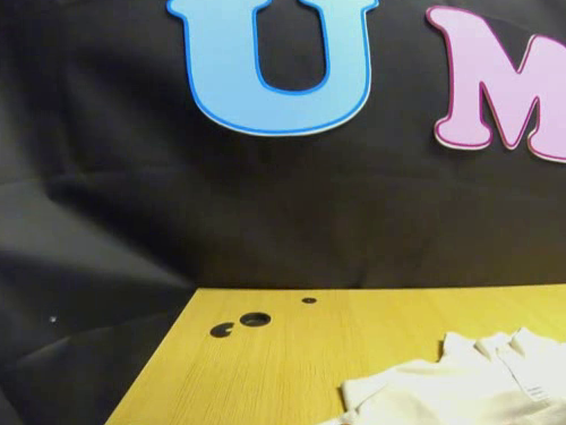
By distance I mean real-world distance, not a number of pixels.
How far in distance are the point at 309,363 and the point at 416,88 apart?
51.4 centimetres

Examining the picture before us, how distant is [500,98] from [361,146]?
0.30m

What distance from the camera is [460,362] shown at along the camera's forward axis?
407 mm

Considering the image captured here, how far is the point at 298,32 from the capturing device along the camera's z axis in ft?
1.72

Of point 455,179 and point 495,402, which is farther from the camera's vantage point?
point 455,179

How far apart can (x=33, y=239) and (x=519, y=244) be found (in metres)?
0.97

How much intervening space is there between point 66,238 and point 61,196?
0.09 metres

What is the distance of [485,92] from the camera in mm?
545

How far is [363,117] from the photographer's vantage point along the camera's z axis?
571 millimetres

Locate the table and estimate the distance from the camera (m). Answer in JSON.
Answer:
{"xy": [240, 389], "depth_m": 0.383}

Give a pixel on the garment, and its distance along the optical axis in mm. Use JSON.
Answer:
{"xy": [478, 400], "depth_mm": 327}

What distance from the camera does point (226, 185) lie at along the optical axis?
619 mm

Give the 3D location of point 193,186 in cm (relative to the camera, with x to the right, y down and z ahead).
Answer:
(-15.5, -5.4, 61.7)

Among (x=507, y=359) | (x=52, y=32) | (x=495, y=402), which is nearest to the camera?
(x=495, y=402)

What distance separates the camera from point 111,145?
58.2cm

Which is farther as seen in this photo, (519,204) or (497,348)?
(519,204)

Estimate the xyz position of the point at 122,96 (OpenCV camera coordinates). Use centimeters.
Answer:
(-26.3, -23.7, 55.4)

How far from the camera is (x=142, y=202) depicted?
0.62 meters

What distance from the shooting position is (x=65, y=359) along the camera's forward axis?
561mm
